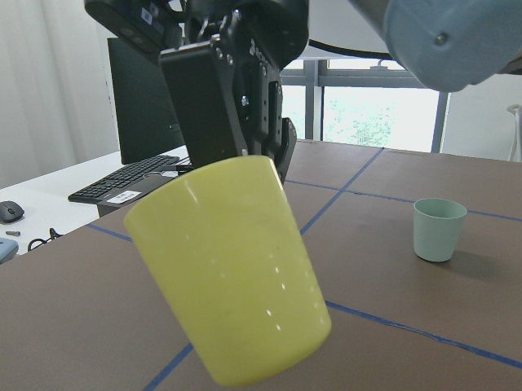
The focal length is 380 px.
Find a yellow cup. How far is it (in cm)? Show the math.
Pixel: (214, 234)
Edges: (188, 173), (286, 368)
Apparent span = √((286 - 188)² + (368 - 173)²) = 218 px
Real span ≈ 8.3 cm
Depth = focal length × real span / apparent span = 380 × 8.3 / 218 = 14.5 cm
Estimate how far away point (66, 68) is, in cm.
217.3
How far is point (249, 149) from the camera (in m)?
0.205
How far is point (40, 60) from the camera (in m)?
2.180
